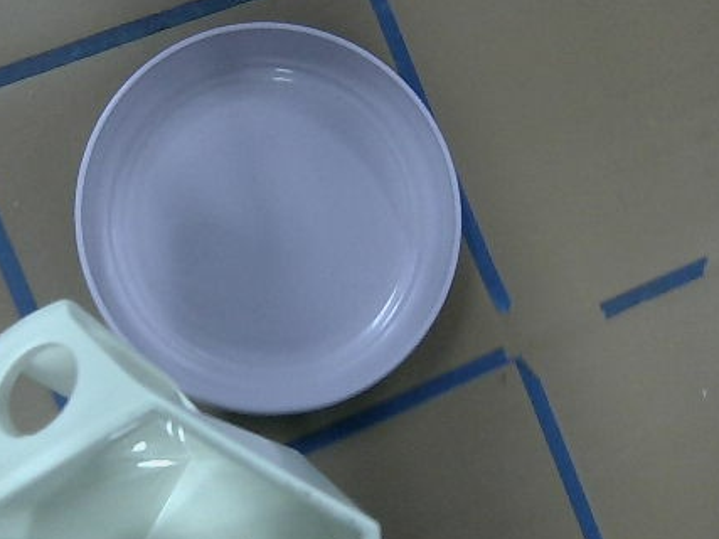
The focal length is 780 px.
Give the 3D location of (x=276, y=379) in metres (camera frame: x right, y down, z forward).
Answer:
(-0.044, 0.058, 0.407)

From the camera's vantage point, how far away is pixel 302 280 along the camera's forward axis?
42.2 centimetres

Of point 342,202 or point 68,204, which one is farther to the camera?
point 342,202

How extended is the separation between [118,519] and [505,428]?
0.271 metres

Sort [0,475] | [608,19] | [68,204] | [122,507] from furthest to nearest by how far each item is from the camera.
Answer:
[608,19], [68,204], [122,507], [0,475]

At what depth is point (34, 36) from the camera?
1.321 ft

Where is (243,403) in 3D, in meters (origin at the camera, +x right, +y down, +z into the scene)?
(-0.059, 0.069, 0.393)

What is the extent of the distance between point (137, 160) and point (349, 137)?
0.376 ft

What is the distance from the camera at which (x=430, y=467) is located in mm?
433

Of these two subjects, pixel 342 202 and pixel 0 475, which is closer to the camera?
pixel 0 475

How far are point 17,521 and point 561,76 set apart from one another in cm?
38.5

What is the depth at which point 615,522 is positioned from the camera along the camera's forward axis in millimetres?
453

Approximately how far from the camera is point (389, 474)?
428mm

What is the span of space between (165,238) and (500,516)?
24.2 cm

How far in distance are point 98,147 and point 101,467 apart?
0.744 ft

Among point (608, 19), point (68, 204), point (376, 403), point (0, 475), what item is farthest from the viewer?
point (608, 19)

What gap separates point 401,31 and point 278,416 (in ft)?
0.740

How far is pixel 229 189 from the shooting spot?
16.39 inches

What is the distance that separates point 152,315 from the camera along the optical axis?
0.397 m

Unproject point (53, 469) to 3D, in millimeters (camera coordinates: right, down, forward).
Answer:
(-72, 47, 178)

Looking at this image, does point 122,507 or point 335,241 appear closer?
point 122,507

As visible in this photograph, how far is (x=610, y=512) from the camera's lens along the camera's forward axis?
0.453 meters

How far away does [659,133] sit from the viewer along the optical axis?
18.71 inches
